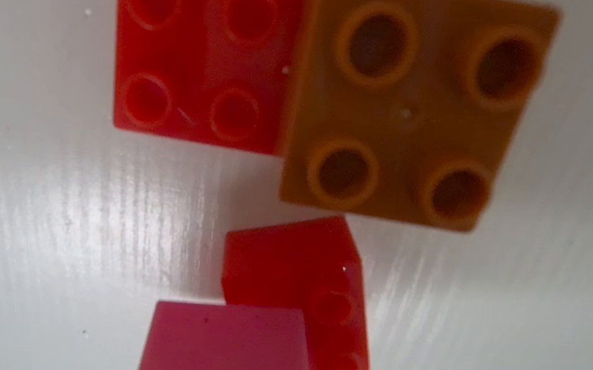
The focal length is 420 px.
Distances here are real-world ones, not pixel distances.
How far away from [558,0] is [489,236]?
52mm

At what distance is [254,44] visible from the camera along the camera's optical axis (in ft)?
0.229

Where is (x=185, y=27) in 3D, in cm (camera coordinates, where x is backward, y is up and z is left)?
(-6.9, 2.5, 1.9)

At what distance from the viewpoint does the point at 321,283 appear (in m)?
0.098

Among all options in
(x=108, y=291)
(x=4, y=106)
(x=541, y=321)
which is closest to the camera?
(x=4, y=106)

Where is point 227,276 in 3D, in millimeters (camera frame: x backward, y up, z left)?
(-99, -20, 17)

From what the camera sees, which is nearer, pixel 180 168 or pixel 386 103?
pixel 386 103

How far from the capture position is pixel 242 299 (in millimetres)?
99

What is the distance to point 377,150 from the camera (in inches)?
2.56

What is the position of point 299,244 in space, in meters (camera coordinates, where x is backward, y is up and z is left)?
(-0.104, -0.014, 0.000)

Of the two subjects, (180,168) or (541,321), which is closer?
(180,168)

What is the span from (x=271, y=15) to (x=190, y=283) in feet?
0.233

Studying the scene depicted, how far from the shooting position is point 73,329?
0.366 feet

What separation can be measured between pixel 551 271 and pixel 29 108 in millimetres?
138

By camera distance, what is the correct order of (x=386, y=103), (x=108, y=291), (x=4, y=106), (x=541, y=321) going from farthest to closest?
(x=541, y=321) → (x=108, y=291) → (x=4, y=106) → (x=386, y=103)

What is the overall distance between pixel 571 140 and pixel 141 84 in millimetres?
99

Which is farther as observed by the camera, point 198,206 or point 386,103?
point 198,206

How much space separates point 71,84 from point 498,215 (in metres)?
0.108

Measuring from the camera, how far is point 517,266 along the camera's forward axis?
0.123 meters

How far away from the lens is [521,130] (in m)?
0.110

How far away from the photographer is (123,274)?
0.108 m

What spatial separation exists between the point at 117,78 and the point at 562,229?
0.113m

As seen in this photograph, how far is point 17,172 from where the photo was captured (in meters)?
0.094
